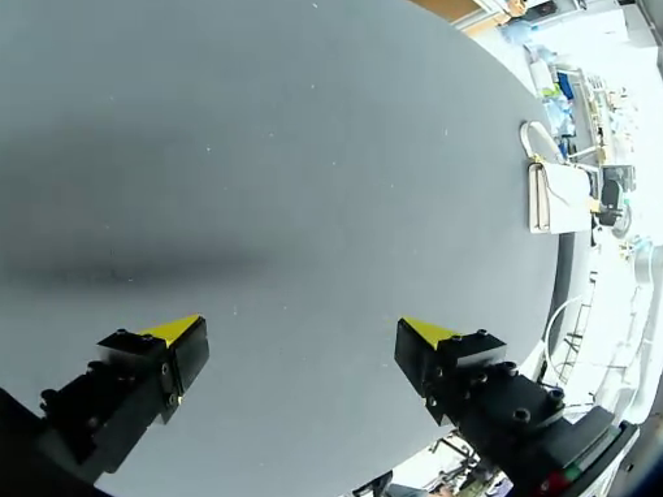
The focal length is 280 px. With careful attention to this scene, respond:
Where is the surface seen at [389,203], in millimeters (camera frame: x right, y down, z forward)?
(53, -40, 246)

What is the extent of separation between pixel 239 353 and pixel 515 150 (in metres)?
0.516

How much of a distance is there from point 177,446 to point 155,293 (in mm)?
152

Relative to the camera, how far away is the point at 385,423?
0.291 meters

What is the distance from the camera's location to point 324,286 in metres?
0.222

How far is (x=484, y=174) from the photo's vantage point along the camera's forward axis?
0.331 m

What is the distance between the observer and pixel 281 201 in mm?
196

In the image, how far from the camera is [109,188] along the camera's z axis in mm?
134

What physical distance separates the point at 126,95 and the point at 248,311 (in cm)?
18.2

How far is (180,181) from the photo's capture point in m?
0.158

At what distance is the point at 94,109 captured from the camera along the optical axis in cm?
11.7

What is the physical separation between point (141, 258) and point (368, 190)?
0.187 meters

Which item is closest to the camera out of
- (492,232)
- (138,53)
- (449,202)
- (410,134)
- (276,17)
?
(138,53)

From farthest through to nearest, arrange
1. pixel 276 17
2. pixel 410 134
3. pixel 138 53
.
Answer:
pixel 410 134
pixel 276 17
pixel 138 53

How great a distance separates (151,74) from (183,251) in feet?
0.431

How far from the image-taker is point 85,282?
130 millimetres

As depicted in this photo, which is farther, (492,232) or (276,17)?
(492,232)

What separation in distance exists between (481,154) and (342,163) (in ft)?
0.774

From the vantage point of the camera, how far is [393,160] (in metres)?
0.244

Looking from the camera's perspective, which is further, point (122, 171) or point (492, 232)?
point (492, 232)

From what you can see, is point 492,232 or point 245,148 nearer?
point 245,148

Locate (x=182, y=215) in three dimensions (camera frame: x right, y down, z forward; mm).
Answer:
(-98, -21, 162)

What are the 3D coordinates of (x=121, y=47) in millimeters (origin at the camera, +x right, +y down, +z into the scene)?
(-151, -146, 115)
